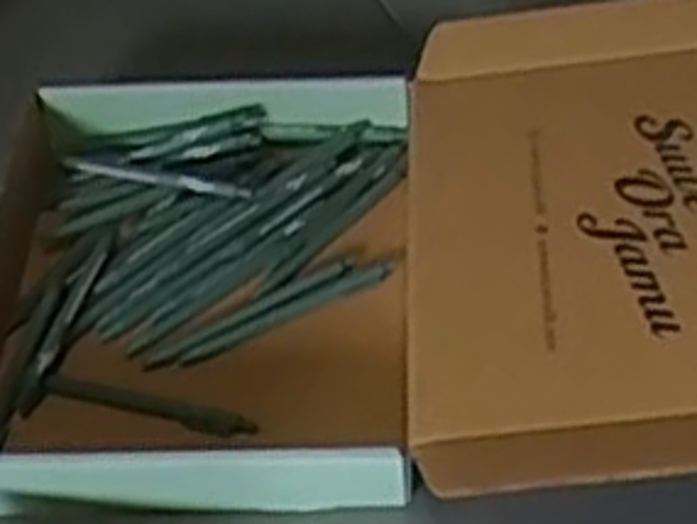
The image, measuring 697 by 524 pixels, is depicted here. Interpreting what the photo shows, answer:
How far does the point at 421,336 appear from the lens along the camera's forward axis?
755 mm

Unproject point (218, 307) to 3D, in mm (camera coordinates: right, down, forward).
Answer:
(-78, 28, 843)

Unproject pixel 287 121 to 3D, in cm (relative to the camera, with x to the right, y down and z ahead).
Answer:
(-4.0, -9.4, 92.5)

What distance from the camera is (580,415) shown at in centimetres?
69.4

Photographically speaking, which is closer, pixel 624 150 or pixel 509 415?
pixel 509 415

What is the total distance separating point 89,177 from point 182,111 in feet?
0.245

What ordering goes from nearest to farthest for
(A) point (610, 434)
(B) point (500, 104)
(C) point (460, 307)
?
(A) point (610, 434) < (C) point (460, 307) < (B) point (500, 104)

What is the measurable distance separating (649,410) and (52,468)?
313mm

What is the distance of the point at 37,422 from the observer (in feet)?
2.624

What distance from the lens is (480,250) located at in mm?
778

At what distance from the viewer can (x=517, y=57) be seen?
3.007 ft

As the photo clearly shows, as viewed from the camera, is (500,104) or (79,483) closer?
(79,483)

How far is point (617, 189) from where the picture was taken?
796mm

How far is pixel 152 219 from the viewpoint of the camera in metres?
0.876

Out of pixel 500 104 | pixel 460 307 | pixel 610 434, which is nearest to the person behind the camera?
pixel 610 434

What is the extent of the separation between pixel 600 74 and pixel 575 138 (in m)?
0.053

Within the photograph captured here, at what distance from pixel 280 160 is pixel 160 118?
0.275 feet

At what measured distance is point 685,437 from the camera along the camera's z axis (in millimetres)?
662

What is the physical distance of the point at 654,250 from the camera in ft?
2.488

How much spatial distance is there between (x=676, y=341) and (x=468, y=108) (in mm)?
226

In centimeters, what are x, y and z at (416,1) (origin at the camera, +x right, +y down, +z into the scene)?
(7.6, -28.8, 151.3)

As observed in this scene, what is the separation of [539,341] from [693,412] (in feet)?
0.309

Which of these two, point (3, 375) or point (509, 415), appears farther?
point (3, 375)
